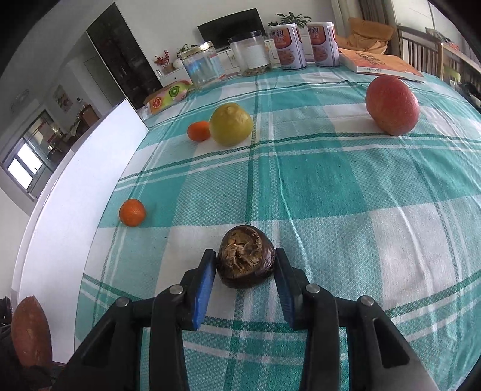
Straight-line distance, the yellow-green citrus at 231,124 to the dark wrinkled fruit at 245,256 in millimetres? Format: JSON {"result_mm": 142}
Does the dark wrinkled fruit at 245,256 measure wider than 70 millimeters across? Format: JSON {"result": false}
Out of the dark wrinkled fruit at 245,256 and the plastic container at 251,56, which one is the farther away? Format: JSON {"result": "plastic container"}
